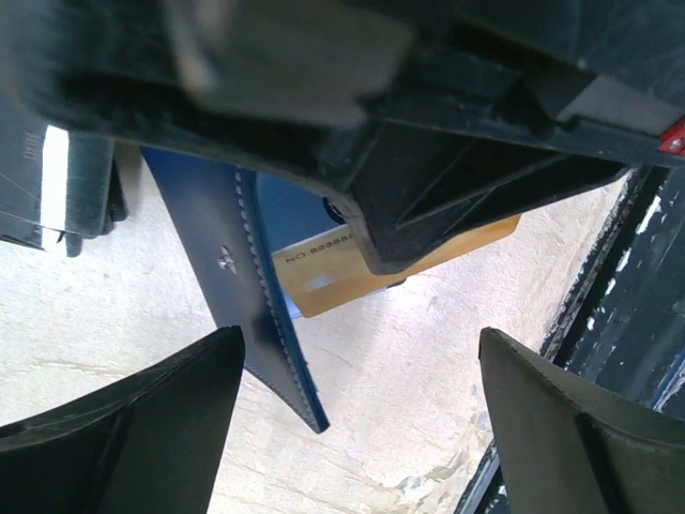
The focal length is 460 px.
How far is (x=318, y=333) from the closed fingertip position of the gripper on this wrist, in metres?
0.06

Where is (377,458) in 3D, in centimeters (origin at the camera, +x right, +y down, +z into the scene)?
(1.8, 10.5, 23.7)

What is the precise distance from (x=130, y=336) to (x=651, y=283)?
23.8cm

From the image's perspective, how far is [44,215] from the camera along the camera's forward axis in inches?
5.94

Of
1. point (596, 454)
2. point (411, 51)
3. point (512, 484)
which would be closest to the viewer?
point (411, 51)

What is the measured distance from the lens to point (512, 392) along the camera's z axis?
0.11 meters

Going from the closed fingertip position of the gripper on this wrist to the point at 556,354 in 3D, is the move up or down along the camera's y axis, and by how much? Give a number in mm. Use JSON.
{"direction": "down", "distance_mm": 24}

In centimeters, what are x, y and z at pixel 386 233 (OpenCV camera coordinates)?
(1.1, -0.6, 11.2)

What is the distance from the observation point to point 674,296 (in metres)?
0.21

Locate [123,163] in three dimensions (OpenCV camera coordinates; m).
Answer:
(-0.079, -0.034, 0.173)

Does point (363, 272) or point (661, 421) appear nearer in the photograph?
point (661, 421)

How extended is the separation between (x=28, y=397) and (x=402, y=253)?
18.0cm

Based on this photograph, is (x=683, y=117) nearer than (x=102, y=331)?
Yes

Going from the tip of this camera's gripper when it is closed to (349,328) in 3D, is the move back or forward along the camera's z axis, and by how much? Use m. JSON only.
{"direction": "forward", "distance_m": 0.059}

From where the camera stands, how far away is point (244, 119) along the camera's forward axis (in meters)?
0.05

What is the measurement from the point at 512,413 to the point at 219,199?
0.09 m

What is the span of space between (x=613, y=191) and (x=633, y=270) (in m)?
0.04

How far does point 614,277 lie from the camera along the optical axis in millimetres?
206

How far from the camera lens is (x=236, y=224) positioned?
113 mm

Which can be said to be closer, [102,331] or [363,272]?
[363,272]

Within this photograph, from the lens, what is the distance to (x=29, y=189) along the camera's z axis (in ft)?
0.48

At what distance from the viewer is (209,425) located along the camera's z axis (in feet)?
0.39

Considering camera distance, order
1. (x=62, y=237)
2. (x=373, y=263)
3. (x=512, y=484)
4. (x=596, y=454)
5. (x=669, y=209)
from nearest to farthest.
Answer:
(x=596, y=454), (x=512, y=484), (x=373, y=263), (x=62, y=237), (x=669, y=209)

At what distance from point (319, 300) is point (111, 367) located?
11.0 cm

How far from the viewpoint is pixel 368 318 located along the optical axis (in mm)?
206

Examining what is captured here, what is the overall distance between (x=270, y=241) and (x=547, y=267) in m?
0.14

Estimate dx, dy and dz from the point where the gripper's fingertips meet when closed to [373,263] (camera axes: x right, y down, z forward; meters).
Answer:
(0.003, -0.024, -0.018)
